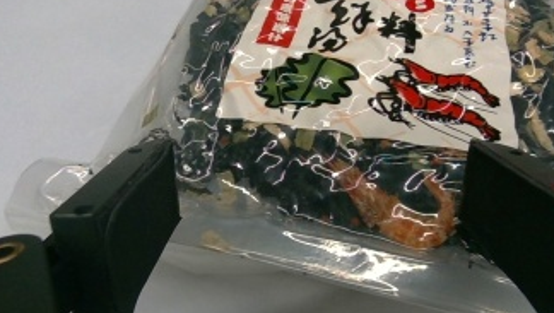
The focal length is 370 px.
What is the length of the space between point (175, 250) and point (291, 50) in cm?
8.4

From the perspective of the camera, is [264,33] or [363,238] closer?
[363,238]

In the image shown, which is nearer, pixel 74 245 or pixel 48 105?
pixel 74 245

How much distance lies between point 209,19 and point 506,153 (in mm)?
117

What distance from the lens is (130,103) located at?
0.17m

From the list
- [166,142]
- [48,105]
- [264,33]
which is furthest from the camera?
[48,105]

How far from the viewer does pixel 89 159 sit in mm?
156

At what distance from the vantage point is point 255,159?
12.1 centimetres

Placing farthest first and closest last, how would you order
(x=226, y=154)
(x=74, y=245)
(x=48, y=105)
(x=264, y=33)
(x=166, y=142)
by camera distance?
(x=48, y=105) > (x=264, y=33) > (x=226, y=154) > (x=166, y=142) > (x=74, y=245)

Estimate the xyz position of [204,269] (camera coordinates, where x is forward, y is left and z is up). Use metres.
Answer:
(0.133, 0.026, -0.040)

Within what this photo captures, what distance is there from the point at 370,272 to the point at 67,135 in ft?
0.46

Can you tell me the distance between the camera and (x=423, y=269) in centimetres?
9.2

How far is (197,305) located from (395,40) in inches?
4.73

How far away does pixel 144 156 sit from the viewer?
0.08 metres

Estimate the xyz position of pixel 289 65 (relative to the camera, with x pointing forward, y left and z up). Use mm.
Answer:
(135, -5, 33)

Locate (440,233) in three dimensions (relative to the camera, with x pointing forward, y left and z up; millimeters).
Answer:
(92, -41, -19)

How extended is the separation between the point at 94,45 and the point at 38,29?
0.04 m

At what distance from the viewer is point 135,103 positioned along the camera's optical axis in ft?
0.55

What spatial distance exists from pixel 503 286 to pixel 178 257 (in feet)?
0.33

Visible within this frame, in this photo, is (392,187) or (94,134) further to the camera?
(94,134)

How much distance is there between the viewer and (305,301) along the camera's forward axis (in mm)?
127

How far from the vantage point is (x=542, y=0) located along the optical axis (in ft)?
0.49

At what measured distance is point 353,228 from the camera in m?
0.10
